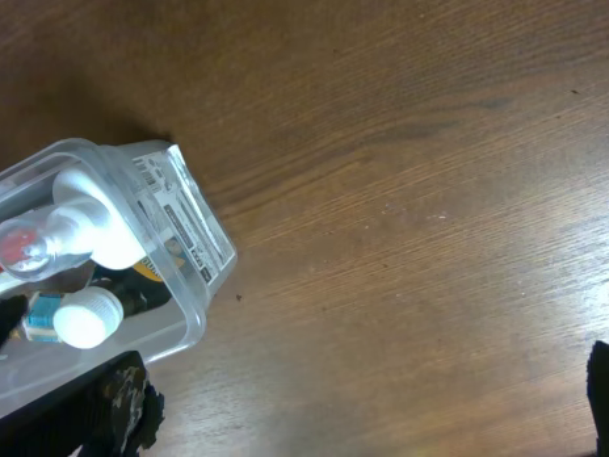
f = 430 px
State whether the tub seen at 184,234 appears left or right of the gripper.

left

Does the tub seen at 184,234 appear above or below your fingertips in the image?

above

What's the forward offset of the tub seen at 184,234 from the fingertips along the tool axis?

0.167 metres

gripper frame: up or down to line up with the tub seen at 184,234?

down

